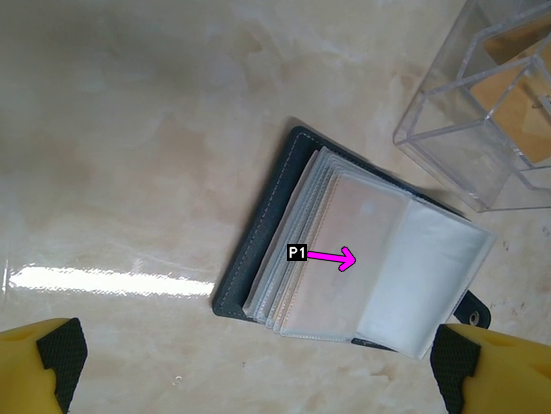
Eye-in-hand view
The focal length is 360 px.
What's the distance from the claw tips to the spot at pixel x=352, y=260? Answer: roughly 11.7cm
